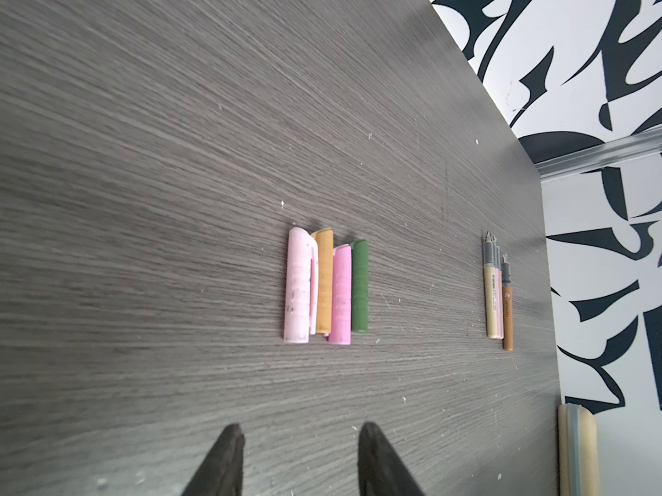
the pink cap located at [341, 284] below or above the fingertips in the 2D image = Above
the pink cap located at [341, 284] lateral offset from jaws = Right by 2.8 cm
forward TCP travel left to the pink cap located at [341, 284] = 10.3 cm
